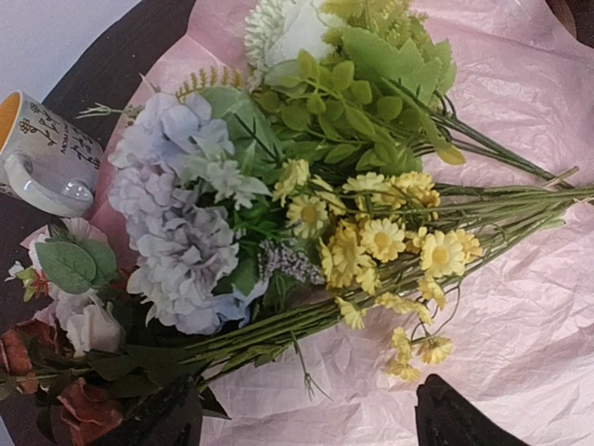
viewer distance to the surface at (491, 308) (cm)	17.9
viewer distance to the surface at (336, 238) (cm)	15.6
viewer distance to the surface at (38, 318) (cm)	18.0
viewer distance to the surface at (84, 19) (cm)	32.8
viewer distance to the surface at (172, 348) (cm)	15.1
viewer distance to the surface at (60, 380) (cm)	12.8
